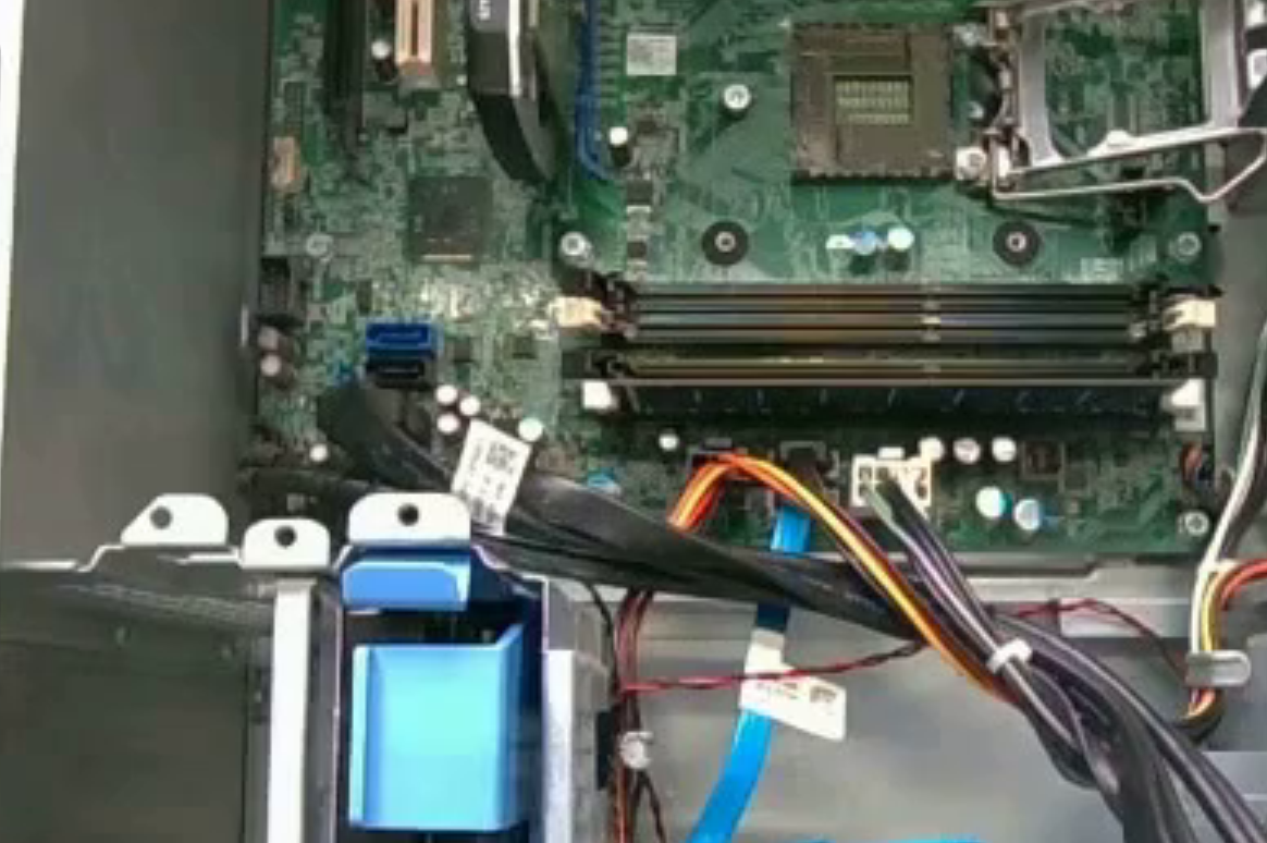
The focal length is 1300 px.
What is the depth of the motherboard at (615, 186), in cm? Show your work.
Real size ≈ 22.9 cm
Edge pixels: (269, 186), (1177, 186)
Size in the image = 1177 − 269 = 908 px
Distance from the camera = focal length × real size ÷ size in the image = 1300 × 22.9 ÷ 908 = 32.8 cm
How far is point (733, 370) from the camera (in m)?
0.32
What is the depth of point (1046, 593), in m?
0.33
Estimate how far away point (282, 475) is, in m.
0.29
